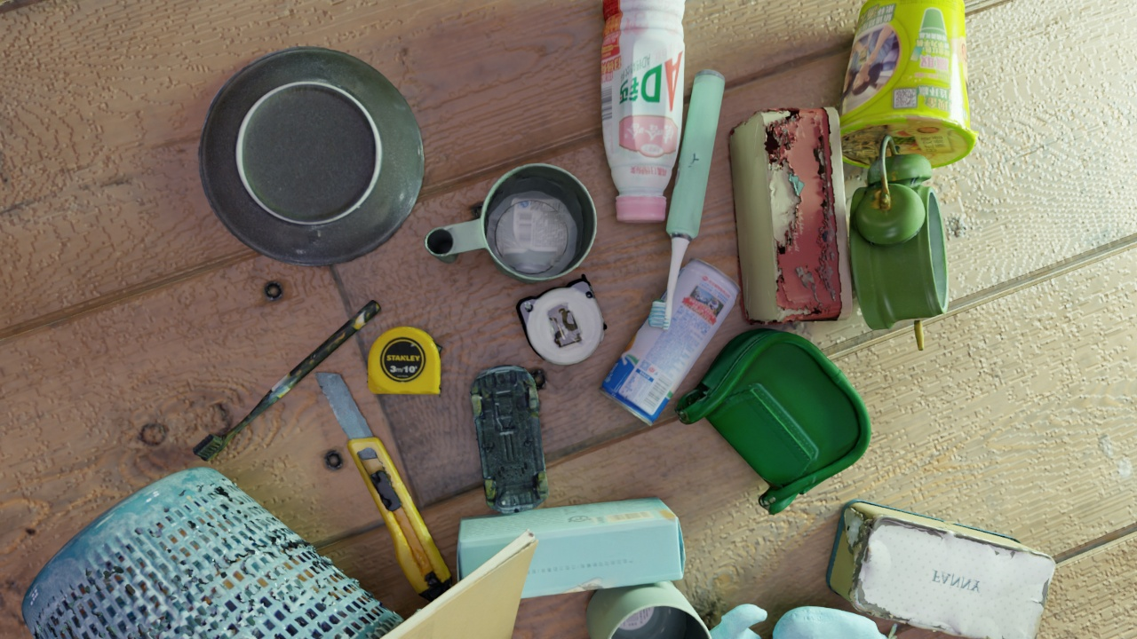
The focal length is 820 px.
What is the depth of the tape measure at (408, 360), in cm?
65.6
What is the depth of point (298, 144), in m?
0.639
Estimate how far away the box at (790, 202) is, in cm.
65.4
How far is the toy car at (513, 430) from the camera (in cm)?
66.1
